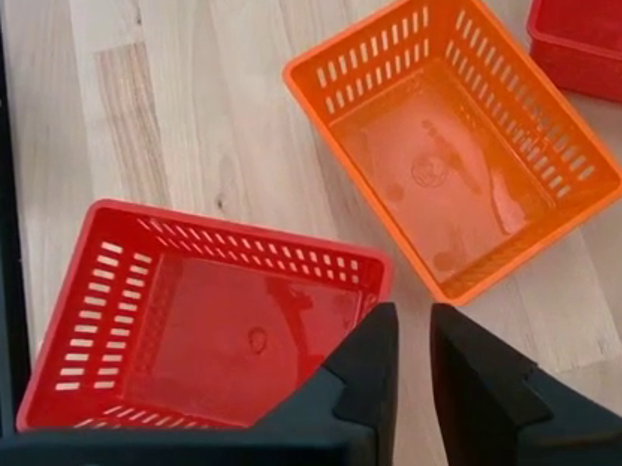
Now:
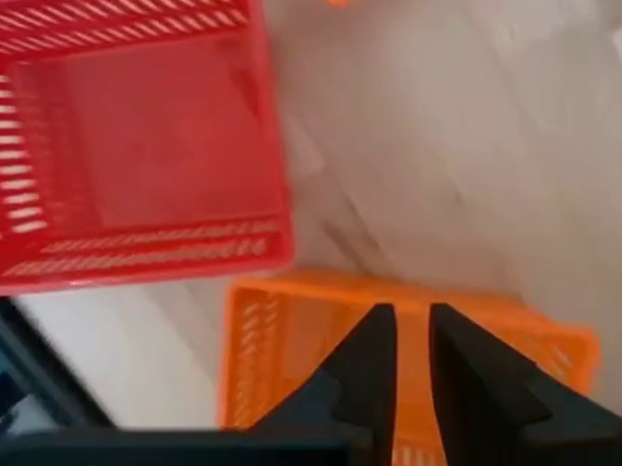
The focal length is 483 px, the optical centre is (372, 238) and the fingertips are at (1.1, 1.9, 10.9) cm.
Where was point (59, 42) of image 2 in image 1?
[210, 251]
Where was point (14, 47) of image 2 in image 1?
[175, 244]
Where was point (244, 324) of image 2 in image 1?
out of view
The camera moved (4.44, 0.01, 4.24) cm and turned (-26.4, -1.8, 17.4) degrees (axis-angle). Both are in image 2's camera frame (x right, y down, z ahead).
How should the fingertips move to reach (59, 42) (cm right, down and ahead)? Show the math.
Match in image 1: (210, 251)
Lens distortion: small
Corrected for the turn = (210, 251) rotated by (26.4, 1.8, -17.4) degrees = (192, 71)
Disparity in x = 192 - 59 = 133 px
Pixels from centre = 192 - 372 = -180 px
Depth = (focal length * move right - pixels from centre * move ahead) / disparity = (483 * 4.44 - (-180) * 4.24) / 133 = (2144.52 - (-763.2)) / 133 = 2907.72 / 133 = 21.9 cm
Right of the camera ~ -14.4 cm
Down from the camera ~ -9.0 cm
From the fingertips = (right, down, depth) - fingertips = (-14.4, -9.0, 21.9) - (1.1, 1.9, 10.9) = (-15.5, -10.9, 11.0) cm
Would the fingertips close on that exact spot? no
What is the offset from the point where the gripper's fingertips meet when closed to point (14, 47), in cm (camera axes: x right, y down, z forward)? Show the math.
Match in image 1: (175, 244)
Lens distortion: small
Corrected for the turn = (175, 244) rotated by (26.4, 1.8, -17.4) degrees = (154, 75)
Disparity in x = 154 - 14 = 140 px
Pixels from centre = 154 - 372 = -218 px
Depth = (focal length * move right - pixels from centre * move ahead) / disparity = (483 * 4.44 - (-218) * 4.24) / 140 = (2144.52 - (-924.32)) / 140 = 3068.84 / 140 = 21.9 cm
Right of the camera ~ -16.5 cm
Down from the camera ~ -8.8 cm
From the fingertips = (right, down, depth) - fingertips = (-16.5, -8.8, 21.9) - (1.1, 1.9, 10.9) = (-17.6, -10.7, 11.0) cm
Would the fingertips close on that exact spot? no
